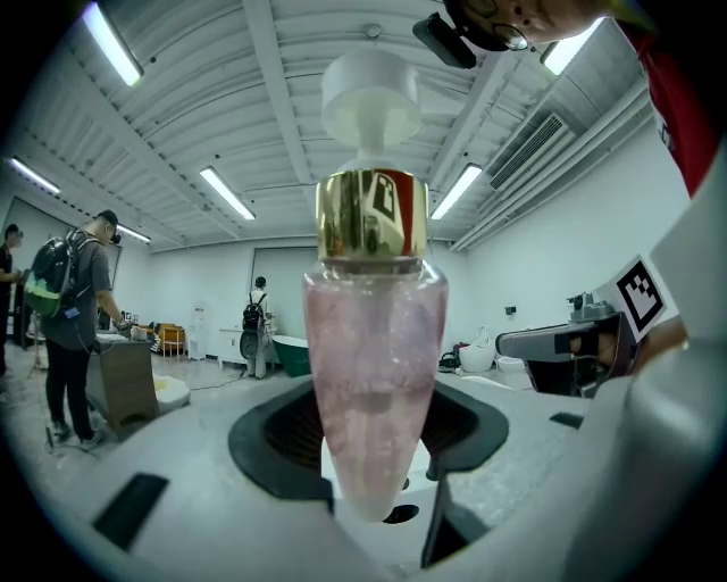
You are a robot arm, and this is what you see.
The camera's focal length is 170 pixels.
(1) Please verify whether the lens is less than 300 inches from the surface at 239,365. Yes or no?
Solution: Yes.
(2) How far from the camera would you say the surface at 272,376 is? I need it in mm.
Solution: The depth is 2600 millimetres.
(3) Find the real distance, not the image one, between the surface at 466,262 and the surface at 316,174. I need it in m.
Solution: Looks like 3.832 metres.
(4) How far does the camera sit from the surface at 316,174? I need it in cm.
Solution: About 215.4 centimetres from the camera.
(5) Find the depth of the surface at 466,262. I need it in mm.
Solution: The surface at 466,262 sits about 3948 millimetres away.
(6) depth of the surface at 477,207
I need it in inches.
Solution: It's roughly 110.2 inches from the lens.
